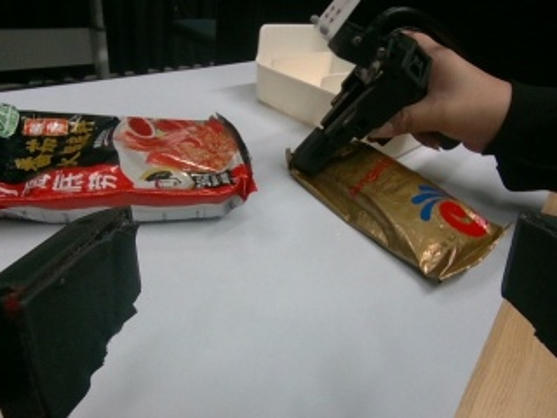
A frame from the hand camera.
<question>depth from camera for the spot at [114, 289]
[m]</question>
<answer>0.08</answer>
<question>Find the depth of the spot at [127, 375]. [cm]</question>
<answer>18</answer>
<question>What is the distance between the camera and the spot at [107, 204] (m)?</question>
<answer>0.25</answer>
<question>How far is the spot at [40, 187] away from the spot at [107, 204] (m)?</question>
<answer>0.04</answer>
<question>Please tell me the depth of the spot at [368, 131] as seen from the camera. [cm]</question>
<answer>30</answer>
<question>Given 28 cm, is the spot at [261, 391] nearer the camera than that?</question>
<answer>Yes.</answer>
